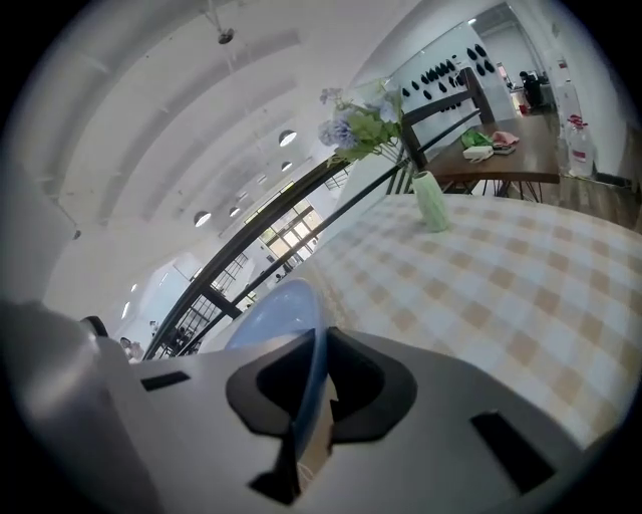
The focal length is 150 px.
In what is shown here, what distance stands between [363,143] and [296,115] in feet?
19.67

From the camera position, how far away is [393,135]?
199 millimetres

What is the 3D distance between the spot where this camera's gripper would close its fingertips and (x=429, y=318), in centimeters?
17.6

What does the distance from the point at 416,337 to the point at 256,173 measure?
279.22 inches

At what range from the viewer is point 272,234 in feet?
26.40

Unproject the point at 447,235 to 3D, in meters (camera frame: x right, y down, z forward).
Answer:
(0.253, -0.043, 0.259)

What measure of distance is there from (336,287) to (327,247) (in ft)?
0.81

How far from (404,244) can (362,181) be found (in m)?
2.23

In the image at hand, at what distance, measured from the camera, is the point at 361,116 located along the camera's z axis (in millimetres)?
162

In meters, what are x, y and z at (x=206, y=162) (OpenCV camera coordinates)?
(-3.350, -2.691, 3.264)

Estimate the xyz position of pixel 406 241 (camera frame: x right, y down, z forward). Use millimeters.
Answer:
(194, -36, 330)

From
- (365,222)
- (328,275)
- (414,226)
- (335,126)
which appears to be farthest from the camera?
(365,222)

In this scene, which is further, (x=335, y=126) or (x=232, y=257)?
(x=232, y=257)

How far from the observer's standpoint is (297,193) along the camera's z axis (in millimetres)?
650

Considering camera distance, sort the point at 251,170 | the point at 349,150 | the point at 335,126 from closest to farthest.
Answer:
1. the point at 335,126
2. the point at 349,150
3. the point at 251,170

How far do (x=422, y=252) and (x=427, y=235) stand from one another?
2.15 inches

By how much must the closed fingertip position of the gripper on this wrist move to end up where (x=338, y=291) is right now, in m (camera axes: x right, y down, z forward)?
(0.042, 0.030, 0.248)

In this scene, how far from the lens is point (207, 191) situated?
439.6 cm

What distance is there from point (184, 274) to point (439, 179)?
652.8cm

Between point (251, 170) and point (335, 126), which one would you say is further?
point (251, 170)

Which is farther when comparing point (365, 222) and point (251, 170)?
point (251, 170)

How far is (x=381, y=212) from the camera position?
524 millimetres

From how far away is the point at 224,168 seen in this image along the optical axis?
4.13 meters

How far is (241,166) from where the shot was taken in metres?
4.75

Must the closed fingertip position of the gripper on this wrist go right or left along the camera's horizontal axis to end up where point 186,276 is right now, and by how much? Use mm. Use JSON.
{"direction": "left", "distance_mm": 4818}

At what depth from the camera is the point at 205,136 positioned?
249.4 cm

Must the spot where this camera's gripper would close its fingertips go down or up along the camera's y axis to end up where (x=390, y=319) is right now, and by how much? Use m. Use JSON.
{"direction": "down", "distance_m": 0.048}
